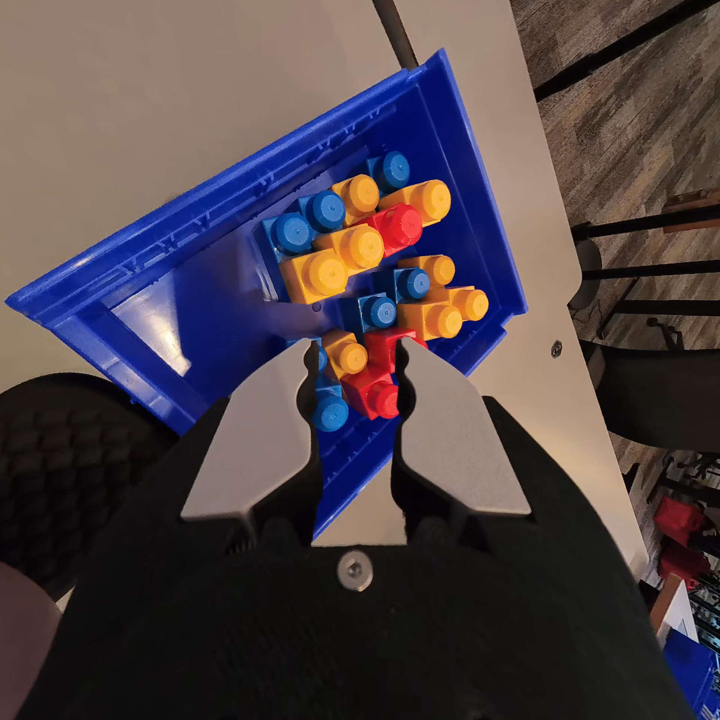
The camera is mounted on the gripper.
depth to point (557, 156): 1487mm
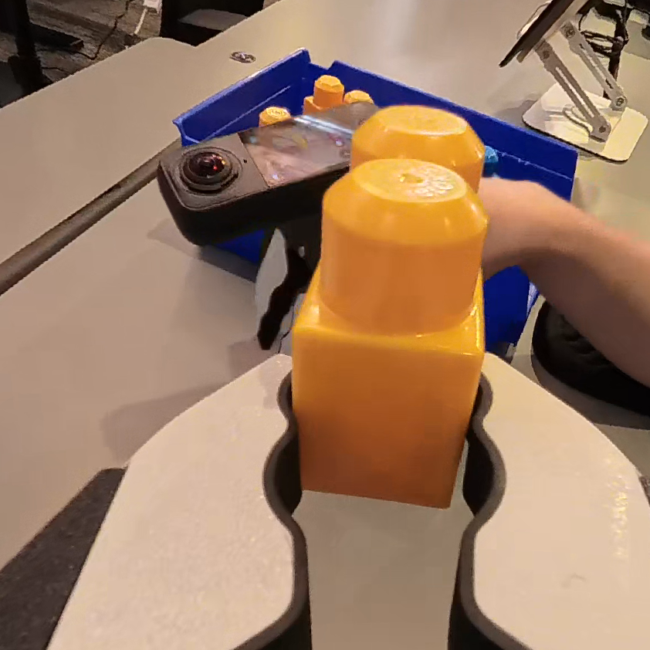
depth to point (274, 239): 399mm
